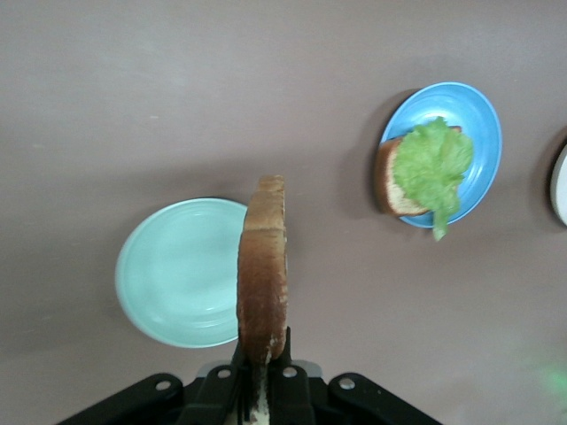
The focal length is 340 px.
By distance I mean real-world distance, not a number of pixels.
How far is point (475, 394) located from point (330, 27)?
0.70 meters

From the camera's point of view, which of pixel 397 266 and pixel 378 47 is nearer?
pixel 378 47

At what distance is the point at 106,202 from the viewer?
0.39 metres

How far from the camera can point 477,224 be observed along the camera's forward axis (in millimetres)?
552

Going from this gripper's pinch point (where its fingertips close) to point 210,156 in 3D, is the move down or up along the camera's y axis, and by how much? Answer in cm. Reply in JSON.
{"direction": "up", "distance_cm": 13.4}

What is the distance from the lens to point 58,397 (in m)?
0.44

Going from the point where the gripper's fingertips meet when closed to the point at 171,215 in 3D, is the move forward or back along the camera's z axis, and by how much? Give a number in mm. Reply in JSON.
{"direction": "forward", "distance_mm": 239}

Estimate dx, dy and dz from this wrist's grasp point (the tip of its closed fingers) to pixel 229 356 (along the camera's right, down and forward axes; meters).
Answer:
(-0.071, 0.138, 0.325)

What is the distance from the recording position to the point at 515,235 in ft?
1.91

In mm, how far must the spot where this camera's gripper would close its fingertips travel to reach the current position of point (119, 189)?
304

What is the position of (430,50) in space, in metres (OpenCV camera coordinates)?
(0.190, -0.219, 0.449)

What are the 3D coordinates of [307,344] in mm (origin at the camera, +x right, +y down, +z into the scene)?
(33, 196, 522)

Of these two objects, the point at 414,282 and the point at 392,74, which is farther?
the point at 414,282

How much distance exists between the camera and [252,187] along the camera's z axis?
1.417 ft

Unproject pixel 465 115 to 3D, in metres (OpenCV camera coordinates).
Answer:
(0.254, -0.143, 0.484)

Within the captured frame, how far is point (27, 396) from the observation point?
42.3 cm

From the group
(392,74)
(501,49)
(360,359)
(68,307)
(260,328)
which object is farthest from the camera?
(360,359)

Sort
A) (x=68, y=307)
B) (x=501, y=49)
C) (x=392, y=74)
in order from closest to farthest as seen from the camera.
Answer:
(x=68, y=307)
(x=392, y=74)
(x=501, y=49)

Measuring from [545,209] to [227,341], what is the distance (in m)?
0.57

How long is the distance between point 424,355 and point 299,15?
0.57 meters

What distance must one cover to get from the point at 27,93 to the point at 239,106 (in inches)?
8.41

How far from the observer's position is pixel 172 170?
15.76 inches

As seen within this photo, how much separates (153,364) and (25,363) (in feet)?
0.48

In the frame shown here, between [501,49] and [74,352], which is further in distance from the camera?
[501,49]

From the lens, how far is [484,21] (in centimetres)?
45.9

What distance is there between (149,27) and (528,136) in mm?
556

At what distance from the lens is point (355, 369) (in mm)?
562
